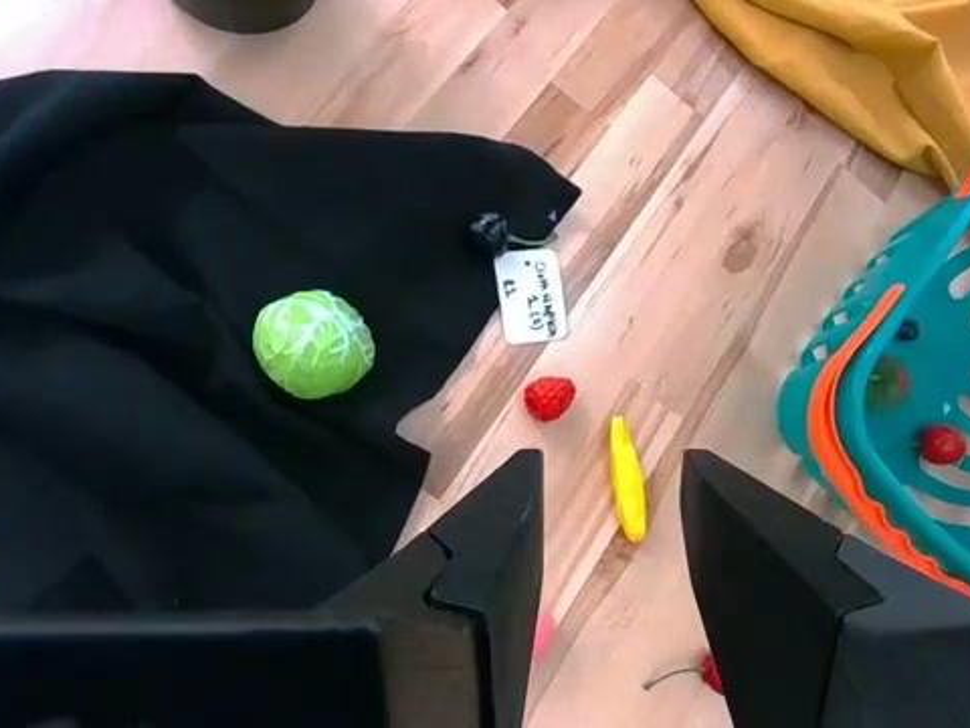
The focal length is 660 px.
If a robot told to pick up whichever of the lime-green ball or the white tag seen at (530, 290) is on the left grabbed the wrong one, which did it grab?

the white tag

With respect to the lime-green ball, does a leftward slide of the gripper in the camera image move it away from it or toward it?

toward it

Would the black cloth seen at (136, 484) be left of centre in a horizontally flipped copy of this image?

no

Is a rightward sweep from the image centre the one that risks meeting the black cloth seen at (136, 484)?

no

